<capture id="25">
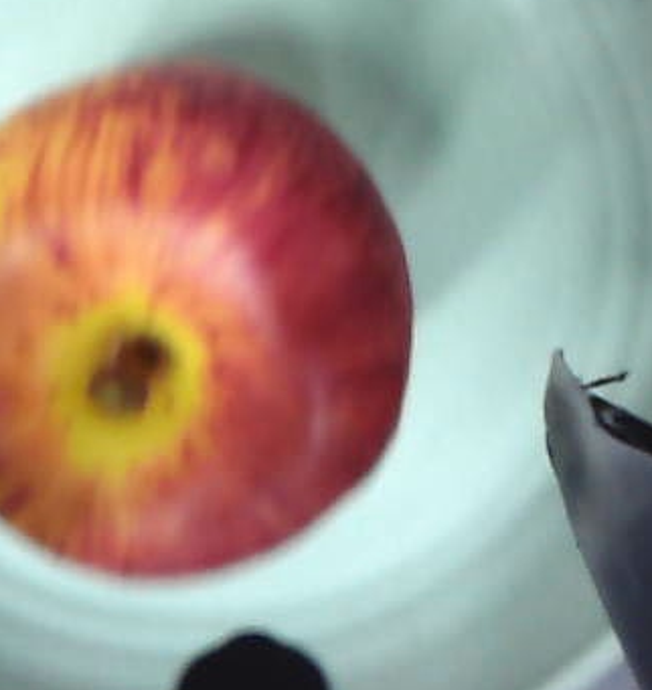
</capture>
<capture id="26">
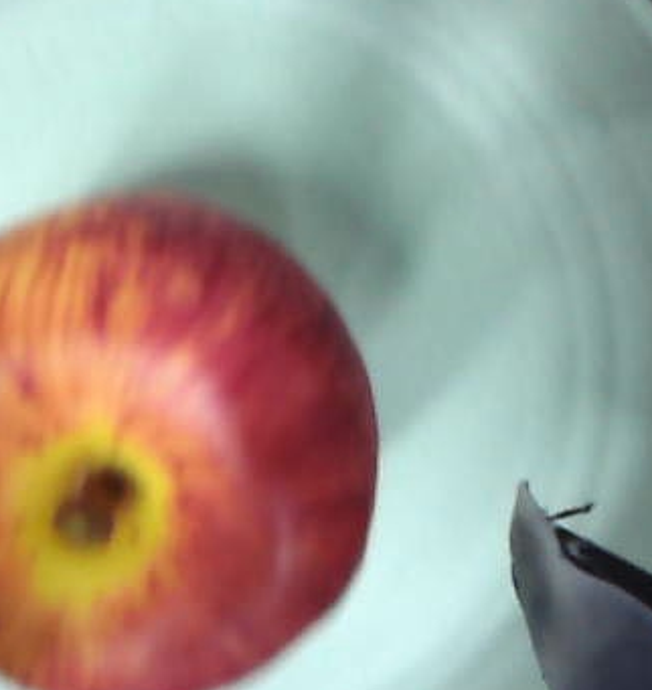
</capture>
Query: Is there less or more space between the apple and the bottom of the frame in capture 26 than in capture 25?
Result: less
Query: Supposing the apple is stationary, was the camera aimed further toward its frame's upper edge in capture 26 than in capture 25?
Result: yes
